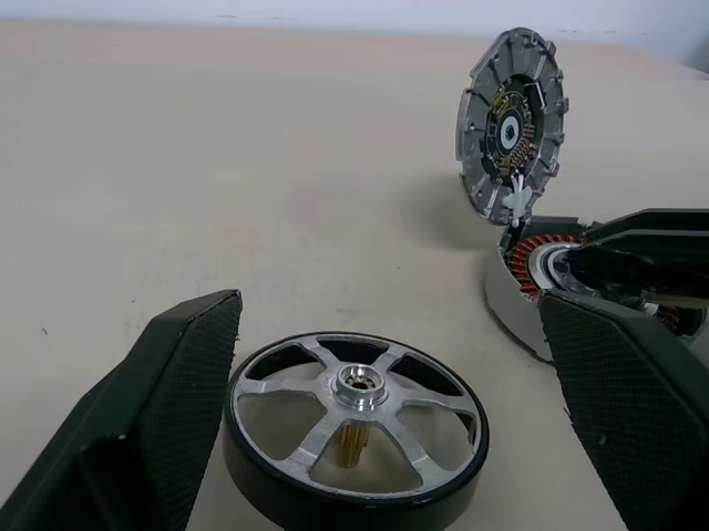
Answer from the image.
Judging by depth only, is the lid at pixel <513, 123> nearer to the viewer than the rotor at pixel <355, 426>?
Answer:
nope
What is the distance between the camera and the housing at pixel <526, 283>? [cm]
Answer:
20.0 centimeters
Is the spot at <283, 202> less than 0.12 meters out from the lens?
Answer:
nope
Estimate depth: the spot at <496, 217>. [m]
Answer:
0.216 meters
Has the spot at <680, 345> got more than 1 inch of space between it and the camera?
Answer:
yep
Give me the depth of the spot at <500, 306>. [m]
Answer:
0.201 meters
